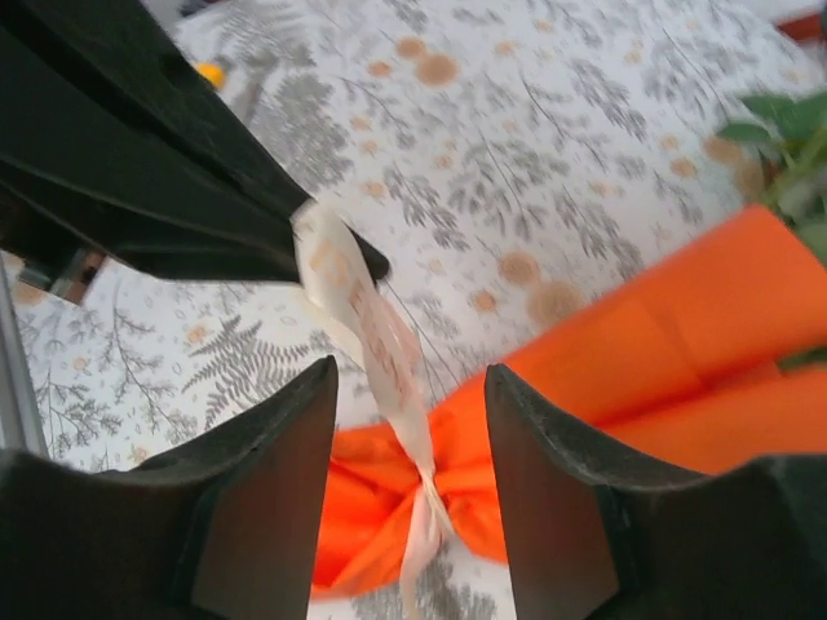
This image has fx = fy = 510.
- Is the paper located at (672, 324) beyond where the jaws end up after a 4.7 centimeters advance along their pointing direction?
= yes
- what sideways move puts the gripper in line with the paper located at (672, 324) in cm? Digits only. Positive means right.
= +13.8
